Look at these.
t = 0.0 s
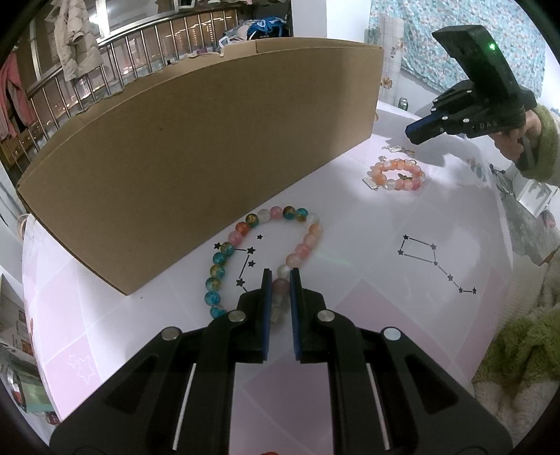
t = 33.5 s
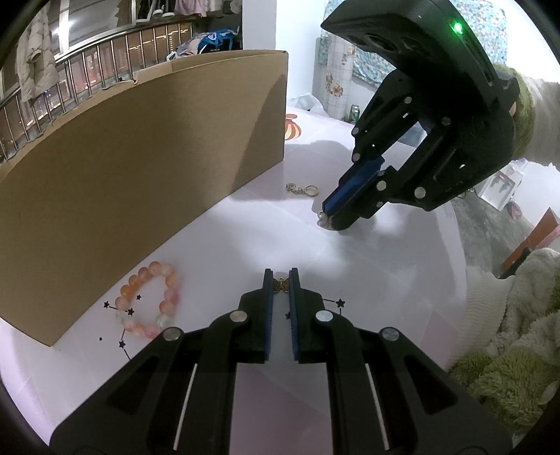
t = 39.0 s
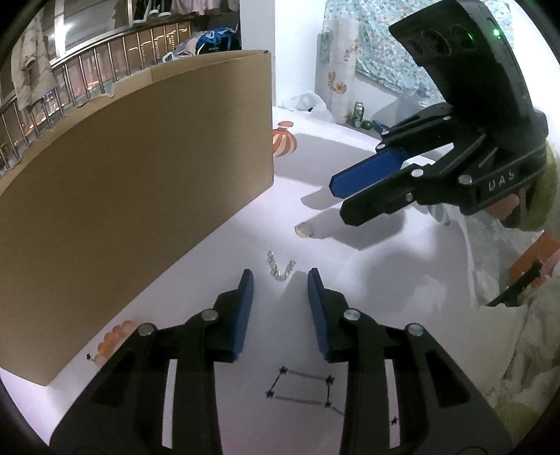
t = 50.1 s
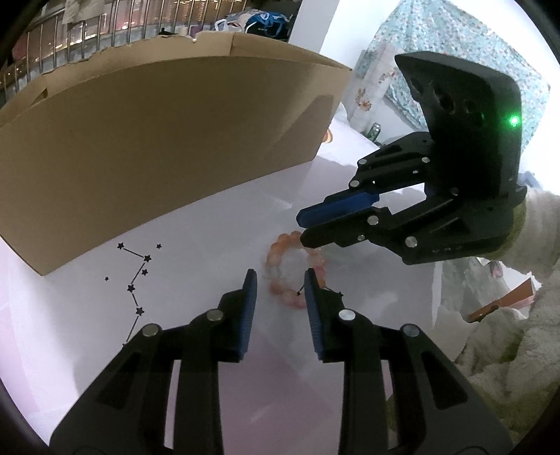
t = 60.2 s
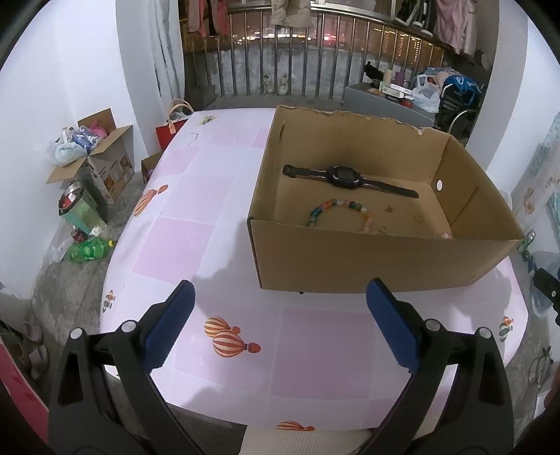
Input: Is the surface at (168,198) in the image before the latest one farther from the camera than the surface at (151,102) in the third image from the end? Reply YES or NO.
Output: YES
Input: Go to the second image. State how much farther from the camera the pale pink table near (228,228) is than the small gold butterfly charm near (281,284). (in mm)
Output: 29 millimetres
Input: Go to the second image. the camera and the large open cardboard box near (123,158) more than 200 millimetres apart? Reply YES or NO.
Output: NO
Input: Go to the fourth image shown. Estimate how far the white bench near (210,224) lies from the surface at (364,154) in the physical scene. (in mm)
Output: 251 millimetres
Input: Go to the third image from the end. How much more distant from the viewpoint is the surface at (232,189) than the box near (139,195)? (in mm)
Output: 58 millimetres
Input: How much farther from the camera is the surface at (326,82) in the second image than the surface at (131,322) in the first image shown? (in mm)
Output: 1137 millimetres
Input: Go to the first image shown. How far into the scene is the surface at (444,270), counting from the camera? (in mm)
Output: 123 millimetres
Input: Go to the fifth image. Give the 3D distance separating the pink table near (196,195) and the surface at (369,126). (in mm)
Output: 284 millimetres
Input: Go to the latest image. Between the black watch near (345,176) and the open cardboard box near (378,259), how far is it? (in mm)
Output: 192 millimetres
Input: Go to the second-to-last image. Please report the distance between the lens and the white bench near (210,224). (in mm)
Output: 155 millimetres
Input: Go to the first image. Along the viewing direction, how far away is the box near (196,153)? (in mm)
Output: 106 millimetres
